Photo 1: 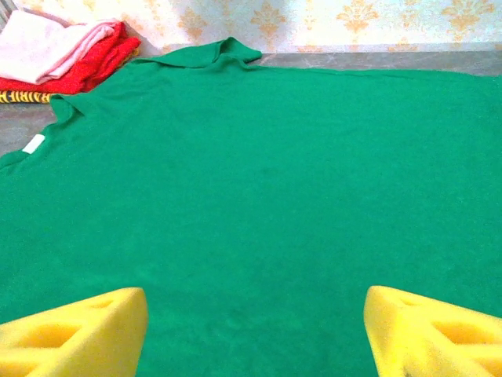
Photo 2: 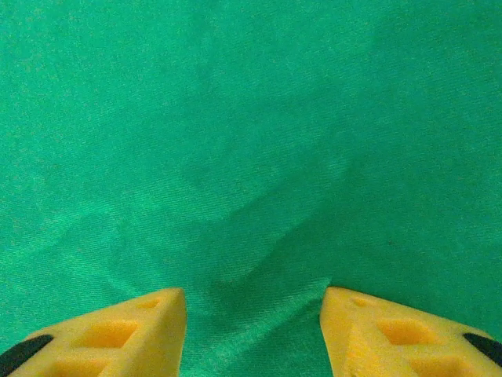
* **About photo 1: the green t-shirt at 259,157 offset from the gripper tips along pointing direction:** 24 cm.
